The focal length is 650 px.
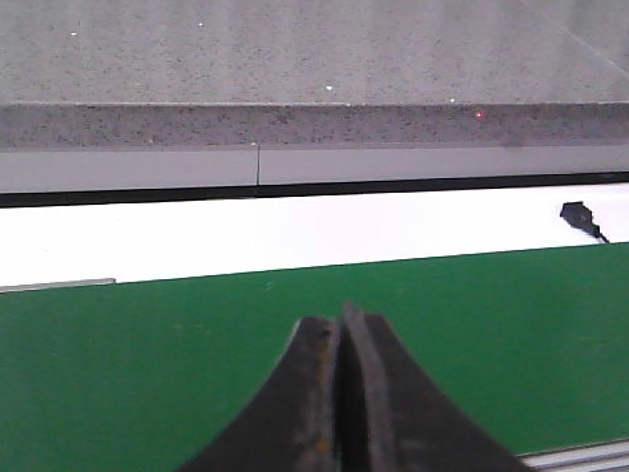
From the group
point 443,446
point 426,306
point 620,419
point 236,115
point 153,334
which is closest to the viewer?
point 443,446

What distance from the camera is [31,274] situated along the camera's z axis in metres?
0.503

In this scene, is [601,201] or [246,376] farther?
[601,201]

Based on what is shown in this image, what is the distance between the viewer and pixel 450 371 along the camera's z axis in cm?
35.4

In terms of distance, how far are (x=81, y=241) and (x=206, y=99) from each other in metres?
0.154

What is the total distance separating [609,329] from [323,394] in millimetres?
344

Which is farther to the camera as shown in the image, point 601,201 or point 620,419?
point 601,201

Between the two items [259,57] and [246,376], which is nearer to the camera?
[246,376]

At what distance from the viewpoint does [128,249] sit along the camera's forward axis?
0.534 m

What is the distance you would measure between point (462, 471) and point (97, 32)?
667 mm

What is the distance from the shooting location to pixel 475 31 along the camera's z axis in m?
0.736

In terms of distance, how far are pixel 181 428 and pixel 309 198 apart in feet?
1.049

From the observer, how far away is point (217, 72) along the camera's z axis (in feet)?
1.946

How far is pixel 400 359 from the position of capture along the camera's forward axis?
0.100m

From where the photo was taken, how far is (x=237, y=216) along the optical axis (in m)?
0.578

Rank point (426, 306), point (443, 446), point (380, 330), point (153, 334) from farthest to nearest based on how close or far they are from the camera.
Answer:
point (426, 306) > point (153, 334) > point (380, 330) > point (443, 446)

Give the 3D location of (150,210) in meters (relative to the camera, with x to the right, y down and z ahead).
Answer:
(-0.143, -0.022, 0.578)

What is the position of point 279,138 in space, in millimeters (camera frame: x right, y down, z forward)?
(-30, -85, 567)

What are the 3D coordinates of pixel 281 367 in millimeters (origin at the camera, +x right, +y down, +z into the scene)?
(-5, 20, 99)

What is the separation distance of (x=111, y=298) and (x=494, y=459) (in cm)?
34.4

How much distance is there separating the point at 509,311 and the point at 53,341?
26.0 centimetres

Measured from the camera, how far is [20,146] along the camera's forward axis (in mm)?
542

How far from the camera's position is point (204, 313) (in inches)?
15.03
